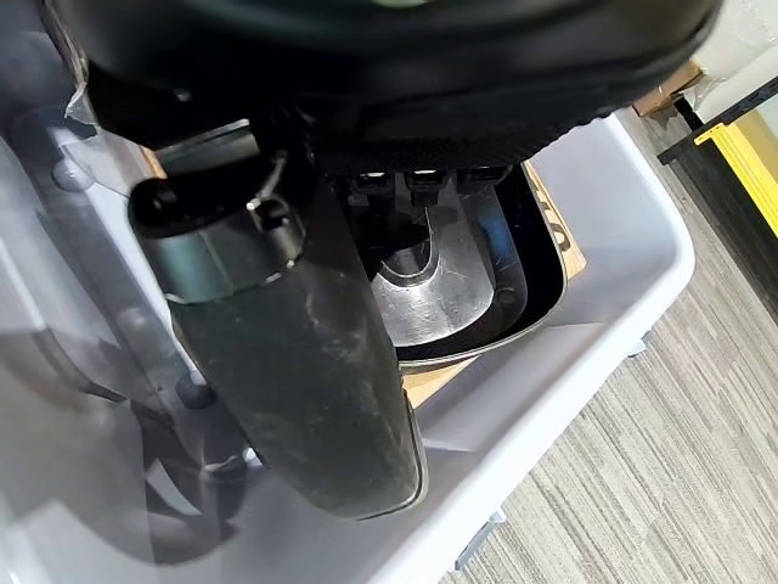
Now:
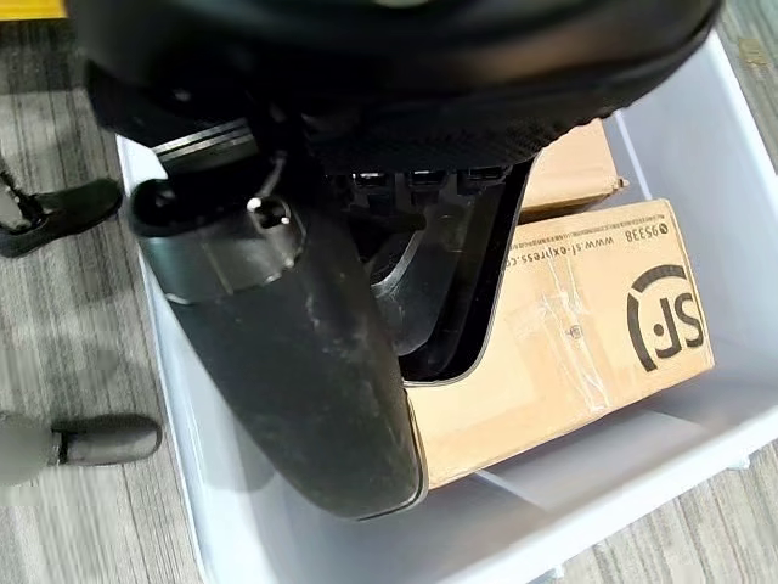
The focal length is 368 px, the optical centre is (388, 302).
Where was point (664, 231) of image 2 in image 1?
hidden
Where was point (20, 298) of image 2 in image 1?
out of view
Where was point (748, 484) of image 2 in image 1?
[645, 388]
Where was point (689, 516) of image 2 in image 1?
[609, 431]
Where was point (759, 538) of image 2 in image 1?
[669, 432]
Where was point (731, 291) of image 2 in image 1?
[580, 193]
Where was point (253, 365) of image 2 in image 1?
on the gripper
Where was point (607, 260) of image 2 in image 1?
hidden
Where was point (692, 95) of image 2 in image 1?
hidden
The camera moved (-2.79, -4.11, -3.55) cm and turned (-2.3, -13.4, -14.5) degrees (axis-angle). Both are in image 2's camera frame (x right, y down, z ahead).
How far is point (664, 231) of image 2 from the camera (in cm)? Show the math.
In image 1: hidden, so can't triangulate
Depth by eye ≈ 29.1 cm
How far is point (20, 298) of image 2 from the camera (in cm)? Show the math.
In image 1: out of view, so can't triangulate
Depth by eye ≈ 53.7 cm
